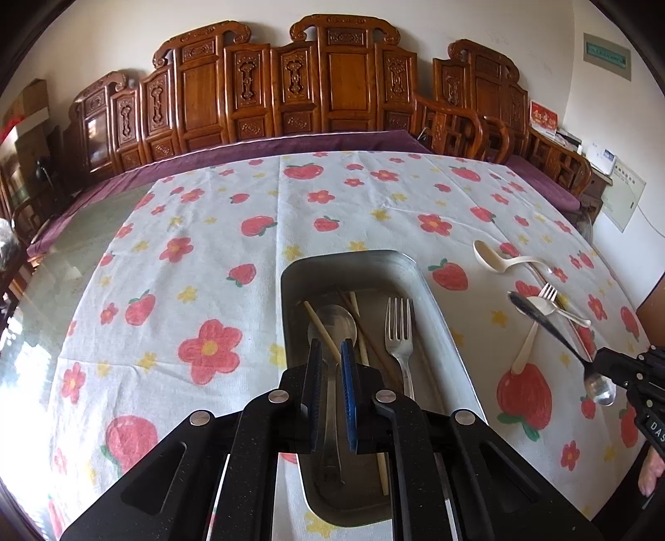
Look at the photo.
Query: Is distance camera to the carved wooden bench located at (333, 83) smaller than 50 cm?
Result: nope
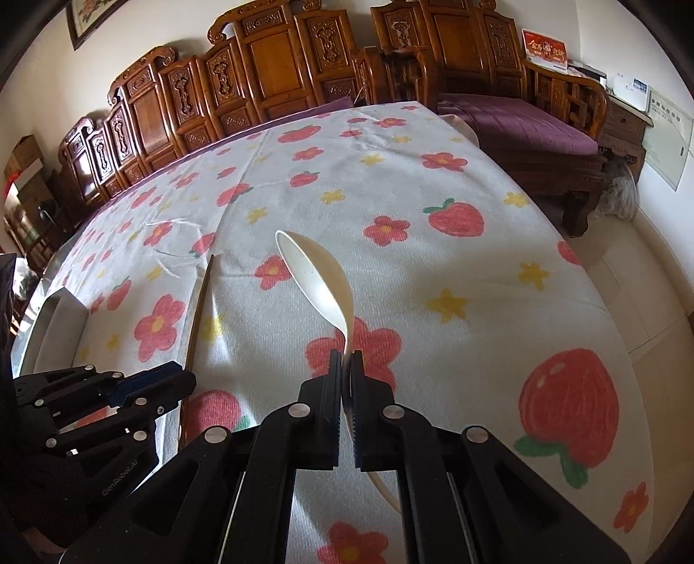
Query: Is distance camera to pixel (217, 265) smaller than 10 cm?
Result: nope
